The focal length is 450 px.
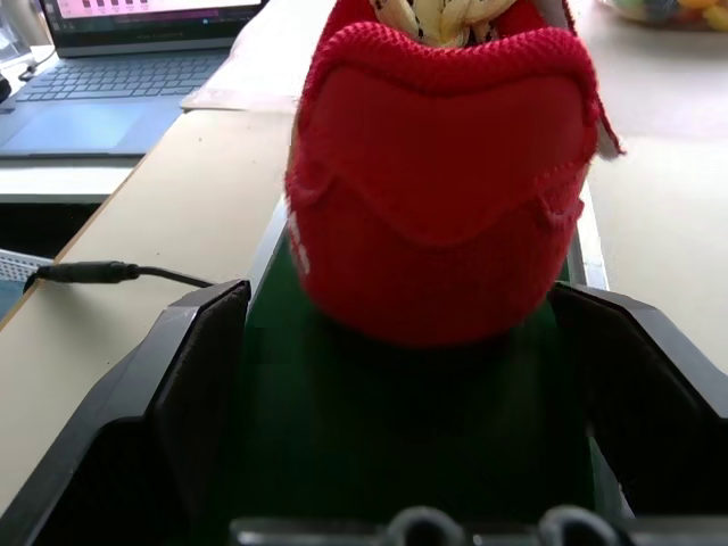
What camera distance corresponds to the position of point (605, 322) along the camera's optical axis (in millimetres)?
78

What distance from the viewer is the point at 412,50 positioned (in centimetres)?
6.6

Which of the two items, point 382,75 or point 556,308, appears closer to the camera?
point 382,75

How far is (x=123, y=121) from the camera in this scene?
0.46 m

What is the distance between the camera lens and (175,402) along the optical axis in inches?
2.46

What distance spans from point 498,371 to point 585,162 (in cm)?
4.8

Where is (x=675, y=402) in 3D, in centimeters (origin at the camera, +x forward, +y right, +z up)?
(6.3, 4.5, -1.8)

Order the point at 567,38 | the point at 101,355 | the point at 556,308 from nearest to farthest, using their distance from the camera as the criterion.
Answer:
the point at 567,38 → the point at 556,308 → the point at 101,355

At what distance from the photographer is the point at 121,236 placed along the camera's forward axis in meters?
0.21

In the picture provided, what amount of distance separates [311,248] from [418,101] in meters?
0.04

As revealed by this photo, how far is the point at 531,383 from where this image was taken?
98mm

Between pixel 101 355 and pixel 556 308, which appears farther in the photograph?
pixel 101 355

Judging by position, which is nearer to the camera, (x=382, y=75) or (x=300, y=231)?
(x=382, y=75)

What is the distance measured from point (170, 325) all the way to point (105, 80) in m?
0.59

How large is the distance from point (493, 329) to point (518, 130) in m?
0.04

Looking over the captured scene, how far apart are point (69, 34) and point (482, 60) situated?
0.70 m

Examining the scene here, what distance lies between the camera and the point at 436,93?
0.215 feet

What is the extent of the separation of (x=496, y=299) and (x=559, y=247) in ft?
0.05

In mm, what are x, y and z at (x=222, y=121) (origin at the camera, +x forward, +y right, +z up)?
(296, -92, 101)

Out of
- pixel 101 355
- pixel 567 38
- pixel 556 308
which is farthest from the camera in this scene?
pixel 101 355

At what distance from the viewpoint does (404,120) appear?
0.07m

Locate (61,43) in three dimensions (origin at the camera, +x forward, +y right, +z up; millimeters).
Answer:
(583, -393, 303)

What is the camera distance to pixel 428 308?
8.8 cm
